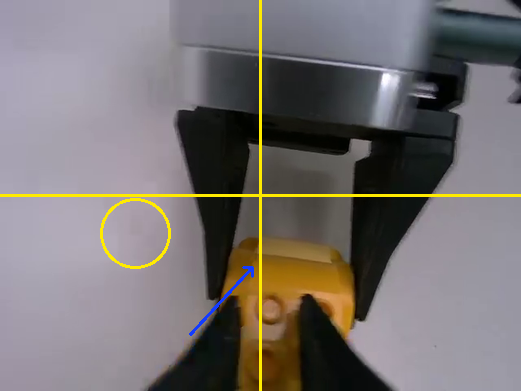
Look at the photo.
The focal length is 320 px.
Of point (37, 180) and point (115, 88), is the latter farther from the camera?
yes

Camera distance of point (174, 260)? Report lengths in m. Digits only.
0.162

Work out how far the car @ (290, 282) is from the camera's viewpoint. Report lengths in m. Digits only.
0.109

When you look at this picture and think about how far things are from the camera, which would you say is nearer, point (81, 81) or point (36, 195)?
point (36, 195)

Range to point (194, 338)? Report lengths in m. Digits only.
0.067

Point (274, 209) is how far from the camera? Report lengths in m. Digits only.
0.179

